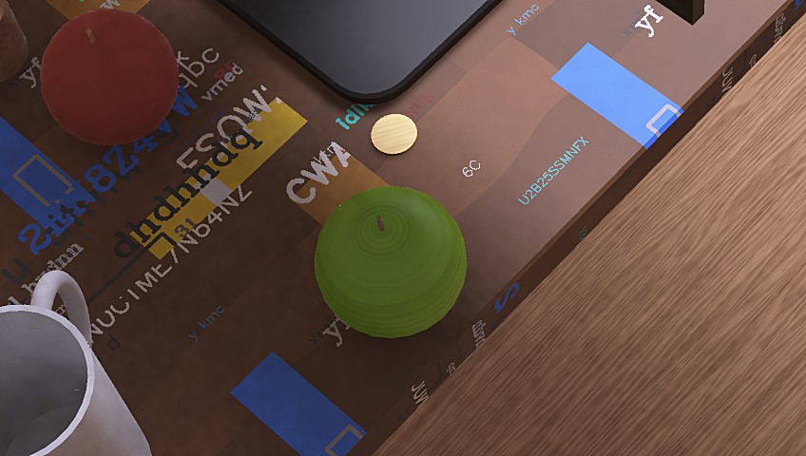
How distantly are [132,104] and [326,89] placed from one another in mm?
108

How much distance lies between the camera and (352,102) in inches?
40.25

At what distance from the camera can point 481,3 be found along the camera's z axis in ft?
3.390

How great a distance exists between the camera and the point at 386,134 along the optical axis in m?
1.011

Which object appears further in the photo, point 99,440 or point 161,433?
point 161,433

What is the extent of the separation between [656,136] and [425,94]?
0.405 ft

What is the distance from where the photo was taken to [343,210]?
925 millimetres

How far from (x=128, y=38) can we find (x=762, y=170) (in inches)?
46.00

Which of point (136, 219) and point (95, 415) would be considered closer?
point (95, 415)

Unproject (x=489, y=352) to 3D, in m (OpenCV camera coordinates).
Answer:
(0.087, 0.127, 1.970)

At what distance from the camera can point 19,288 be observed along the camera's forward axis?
99.5 centimetres

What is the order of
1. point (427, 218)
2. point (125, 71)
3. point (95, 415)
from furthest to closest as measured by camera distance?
point (125, 71)
point (427, 218)
point (95, 415)

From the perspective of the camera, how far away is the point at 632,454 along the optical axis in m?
1.900

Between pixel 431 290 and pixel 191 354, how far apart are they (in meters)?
0.135

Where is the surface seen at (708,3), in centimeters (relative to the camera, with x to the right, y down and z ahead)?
(16.2, -11.9, 102.8)

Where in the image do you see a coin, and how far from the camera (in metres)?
(393, 134), 1.010 metres

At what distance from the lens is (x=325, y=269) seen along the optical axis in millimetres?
919

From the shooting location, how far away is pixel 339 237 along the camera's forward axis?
3.002ft
